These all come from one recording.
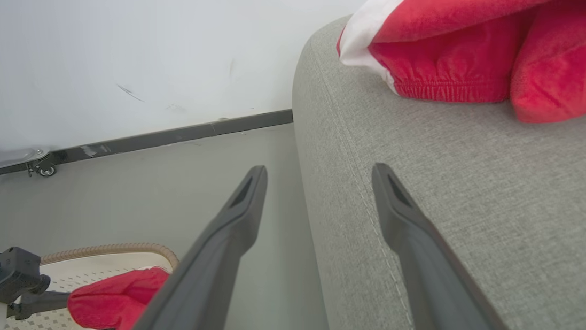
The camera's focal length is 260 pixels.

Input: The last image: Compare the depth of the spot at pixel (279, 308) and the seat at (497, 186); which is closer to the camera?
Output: the seat at (497, 186)
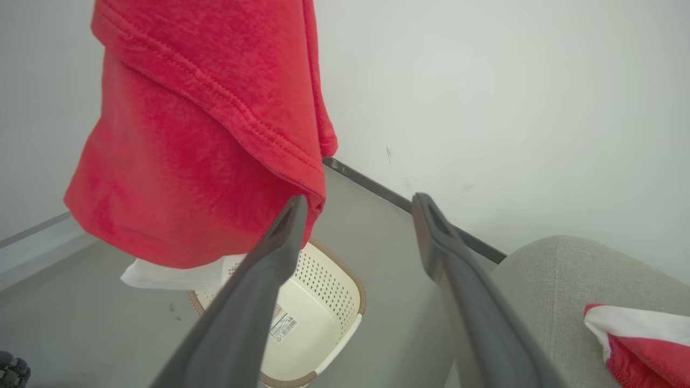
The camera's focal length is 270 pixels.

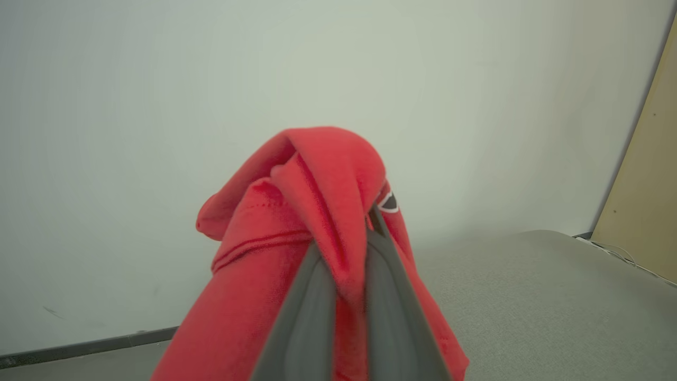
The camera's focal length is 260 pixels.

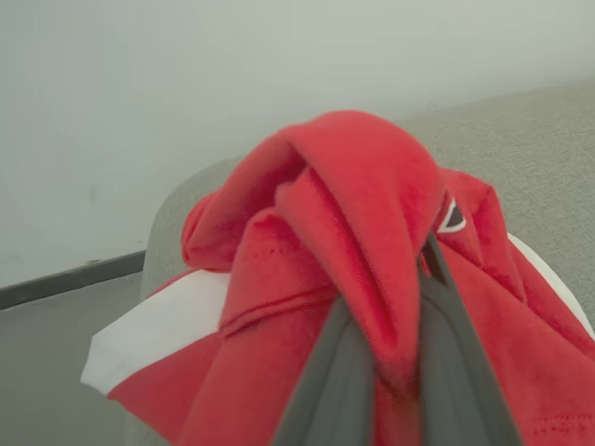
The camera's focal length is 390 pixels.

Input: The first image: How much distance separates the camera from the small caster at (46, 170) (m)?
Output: 0.777 m
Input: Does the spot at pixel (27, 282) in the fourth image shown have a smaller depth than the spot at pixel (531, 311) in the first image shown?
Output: no
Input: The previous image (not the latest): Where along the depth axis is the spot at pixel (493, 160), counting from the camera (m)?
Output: 0.918 m
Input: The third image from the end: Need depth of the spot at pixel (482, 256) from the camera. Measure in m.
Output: 0.843 m
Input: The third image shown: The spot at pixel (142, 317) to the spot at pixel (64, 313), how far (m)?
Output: 0.200 m
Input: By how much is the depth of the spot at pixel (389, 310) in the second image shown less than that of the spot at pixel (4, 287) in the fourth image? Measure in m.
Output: 0.151 m
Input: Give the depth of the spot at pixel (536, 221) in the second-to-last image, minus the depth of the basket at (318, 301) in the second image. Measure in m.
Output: 0.459 m
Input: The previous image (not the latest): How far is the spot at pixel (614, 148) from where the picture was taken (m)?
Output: 0.895 m
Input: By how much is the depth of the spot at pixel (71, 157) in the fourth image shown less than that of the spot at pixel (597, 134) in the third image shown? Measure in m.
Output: 0.223 m
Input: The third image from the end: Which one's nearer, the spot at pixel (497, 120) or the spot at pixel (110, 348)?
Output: the spot at pixel (110, 348)
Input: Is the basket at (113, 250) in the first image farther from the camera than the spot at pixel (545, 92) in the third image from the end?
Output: no
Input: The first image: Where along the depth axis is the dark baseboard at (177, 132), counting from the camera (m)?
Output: 0.793 m
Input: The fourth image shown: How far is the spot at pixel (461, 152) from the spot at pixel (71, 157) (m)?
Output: 0.594 m
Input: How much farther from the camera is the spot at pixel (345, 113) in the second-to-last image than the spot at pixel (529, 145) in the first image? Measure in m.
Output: 0.581 m
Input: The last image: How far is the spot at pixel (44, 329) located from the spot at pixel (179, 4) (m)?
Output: 0.612 m
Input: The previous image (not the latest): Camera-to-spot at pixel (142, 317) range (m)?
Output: 0.792 m
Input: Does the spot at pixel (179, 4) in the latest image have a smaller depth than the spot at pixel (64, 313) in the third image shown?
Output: yes
